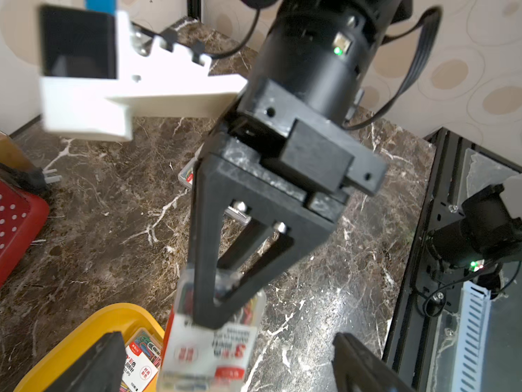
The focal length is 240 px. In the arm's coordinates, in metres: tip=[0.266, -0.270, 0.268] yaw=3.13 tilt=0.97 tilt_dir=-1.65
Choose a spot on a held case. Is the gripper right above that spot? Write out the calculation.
Held case: pixel (207, 357)
Going straight down, the gripper lands at: (220, 344)
Error right in the image ~ -0.007 m
Error up in the image ~ -0.006 m
Image right, in the arm's axes = (cos(yaw), sin(yaw)) = (cos(3.13), sin(3.13)) = (-1.000, 0.012)
Image up, in the arm's axes = (-sin(yaw), cos(yaw)) = (-0.012, -1.000)
Move = error right * image right + error up * image up = -0.007 * (-1.000, 0.012) + (-0.006) * (-0.012, -1.000) = (0.007, 0.006) m
Goal = tip + move = (0.266, -0.270) + (0.007, 0.006) = (0.273, -0.264) m
Distance to move = sqrt(0.007**2 + 0.006**2) = 0.009 m
Lined up (within 0.02 m)? 0.009 < 0.02, so yes
